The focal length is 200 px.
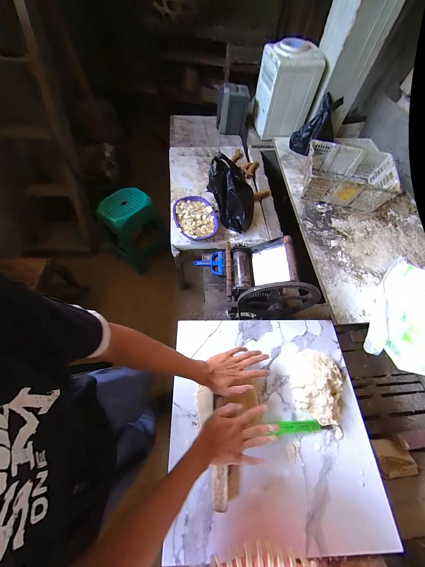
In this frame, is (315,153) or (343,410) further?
(315,153)

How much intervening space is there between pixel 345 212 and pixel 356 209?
3.42 inches

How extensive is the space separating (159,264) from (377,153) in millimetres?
1687

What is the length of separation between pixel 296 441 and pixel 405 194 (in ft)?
5.411

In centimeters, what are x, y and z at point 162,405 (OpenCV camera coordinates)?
(-28.7, 69.9, 113.2)

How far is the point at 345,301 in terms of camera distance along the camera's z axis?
0.909m

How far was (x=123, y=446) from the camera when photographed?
49.4 cm

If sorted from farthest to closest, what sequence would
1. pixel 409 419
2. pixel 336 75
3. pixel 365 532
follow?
pixel 336 75, pixel 409 419, pixel 365 532

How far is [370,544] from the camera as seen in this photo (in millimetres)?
412

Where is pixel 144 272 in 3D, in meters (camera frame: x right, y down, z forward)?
(-0.576, -0.095, 1.673)

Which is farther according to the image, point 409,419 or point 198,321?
point 409,419

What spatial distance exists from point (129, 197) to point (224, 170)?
2.225ft

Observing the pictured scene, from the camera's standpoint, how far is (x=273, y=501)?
438 mm

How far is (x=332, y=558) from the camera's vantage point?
0.411 m

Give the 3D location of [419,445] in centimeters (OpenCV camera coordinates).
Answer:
(80.7, 63.4, 77.2)

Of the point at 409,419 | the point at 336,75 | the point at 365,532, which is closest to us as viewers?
the point at 365,532

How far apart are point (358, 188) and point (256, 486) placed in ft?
4.475

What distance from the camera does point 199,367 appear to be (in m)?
0.476

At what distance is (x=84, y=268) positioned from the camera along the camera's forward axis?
1558mm

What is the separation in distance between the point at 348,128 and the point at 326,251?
4.599 ft

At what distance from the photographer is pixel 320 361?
54.7cm

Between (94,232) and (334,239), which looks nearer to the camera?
(334,239)

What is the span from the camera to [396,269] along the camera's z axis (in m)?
0.870
